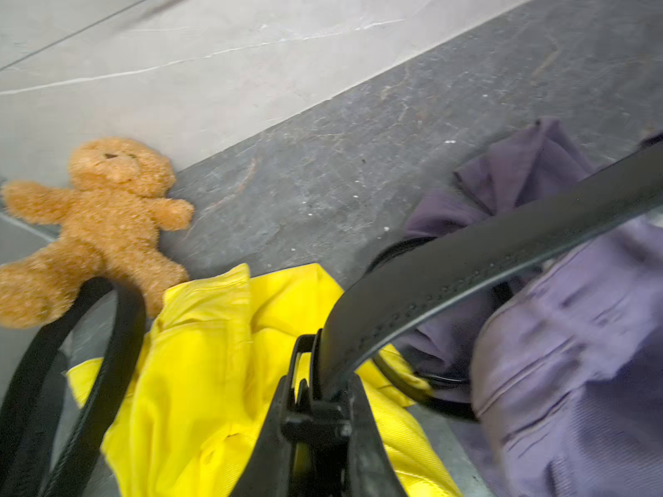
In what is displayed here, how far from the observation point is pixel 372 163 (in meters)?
0.434

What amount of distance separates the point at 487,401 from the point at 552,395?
3.3 cm

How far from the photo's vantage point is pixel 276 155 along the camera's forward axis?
0.482 metres

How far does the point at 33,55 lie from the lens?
33.4 cm

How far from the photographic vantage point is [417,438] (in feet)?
0.780

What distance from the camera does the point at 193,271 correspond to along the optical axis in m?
0.410

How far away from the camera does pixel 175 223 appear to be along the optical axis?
438 mm

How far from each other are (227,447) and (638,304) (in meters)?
0.301

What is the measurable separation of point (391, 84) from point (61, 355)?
668 millimetres

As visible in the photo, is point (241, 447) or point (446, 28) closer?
point (241, 447)

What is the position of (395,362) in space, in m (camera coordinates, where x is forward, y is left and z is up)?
(0.289, -0.064, -0.107)

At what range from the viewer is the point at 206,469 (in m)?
0.243

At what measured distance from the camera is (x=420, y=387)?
0.274 meters

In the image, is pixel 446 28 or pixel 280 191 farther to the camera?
pixel 446 28

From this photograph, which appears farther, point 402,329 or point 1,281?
point 1,281

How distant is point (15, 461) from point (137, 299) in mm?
251

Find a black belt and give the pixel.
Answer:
(502, 253)

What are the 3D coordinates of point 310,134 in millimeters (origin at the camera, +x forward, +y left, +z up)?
(489, 39, 192)
